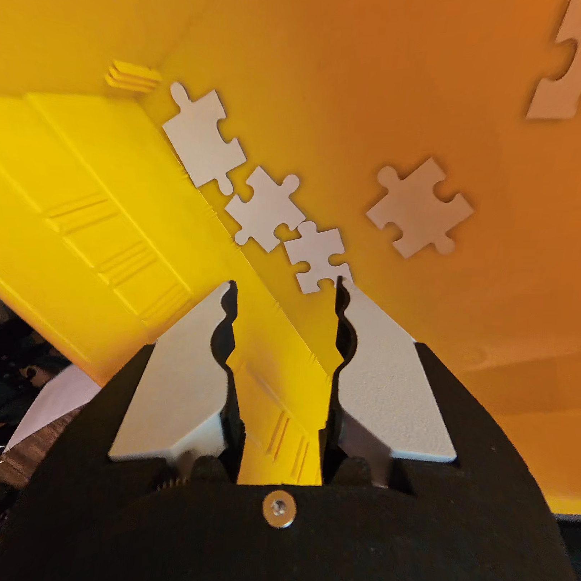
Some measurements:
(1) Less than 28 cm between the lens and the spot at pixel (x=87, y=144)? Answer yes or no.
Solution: yes
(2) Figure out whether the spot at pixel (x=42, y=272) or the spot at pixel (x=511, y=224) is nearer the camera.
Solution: Going with the spot at pixel (x=42, y=272).
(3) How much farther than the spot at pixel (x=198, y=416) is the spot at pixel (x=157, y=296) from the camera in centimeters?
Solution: About 5.5 cm further away.
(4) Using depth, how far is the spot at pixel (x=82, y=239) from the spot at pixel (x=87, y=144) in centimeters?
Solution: They're about 4.2 cm apart.
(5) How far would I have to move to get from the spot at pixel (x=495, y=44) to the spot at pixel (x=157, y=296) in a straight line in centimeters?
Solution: They're about 15.2 cm apart.
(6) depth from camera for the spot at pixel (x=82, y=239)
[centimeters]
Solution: Depth: 10.7 cm.
